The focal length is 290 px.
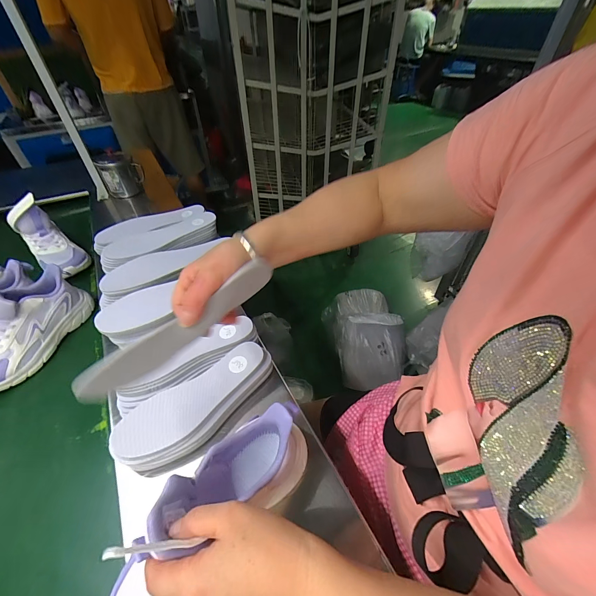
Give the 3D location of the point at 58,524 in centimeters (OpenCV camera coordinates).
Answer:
(-28.5, 27.0, 34.9)

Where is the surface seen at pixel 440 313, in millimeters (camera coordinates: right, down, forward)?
(564, 63, 1158)

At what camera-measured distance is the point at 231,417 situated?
1.324 ft

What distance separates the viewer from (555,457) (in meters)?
0.17

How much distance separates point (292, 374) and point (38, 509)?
2.665 feet

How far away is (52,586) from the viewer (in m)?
0.31

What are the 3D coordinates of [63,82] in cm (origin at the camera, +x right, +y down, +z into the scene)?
(-130.2, -119.8, 163.3)

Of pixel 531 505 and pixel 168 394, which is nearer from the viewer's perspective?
pixel 531 505

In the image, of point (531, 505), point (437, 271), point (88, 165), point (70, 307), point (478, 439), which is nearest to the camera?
point (531, 505)

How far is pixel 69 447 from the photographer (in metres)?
0.41

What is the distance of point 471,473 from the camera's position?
23.9cm

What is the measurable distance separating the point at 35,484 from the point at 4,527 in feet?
0.15

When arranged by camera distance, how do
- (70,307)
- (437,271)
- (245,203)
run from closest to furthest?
(70,307) → (437,271) → (245,203)

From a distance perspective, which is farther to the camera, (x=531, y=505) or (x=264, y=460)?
(x=264, y=460)

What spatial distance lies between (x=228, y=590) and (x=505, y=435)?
20.4 cm

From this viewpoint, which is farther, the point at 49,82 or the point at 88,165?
the point at 88,165

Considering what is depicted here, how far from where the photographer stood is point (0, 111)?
1.80 m

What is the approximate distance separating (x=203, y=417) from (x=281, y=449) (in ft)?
0.42

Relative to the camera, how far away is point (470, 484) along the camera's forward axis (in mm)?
236

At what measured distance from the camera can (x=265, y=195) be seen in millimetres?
1544

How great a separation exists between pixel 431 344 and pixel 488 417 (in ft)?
3.05

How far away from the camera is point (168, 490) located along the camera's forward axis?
0.792ft

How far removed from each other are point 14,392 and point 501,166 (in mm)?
696
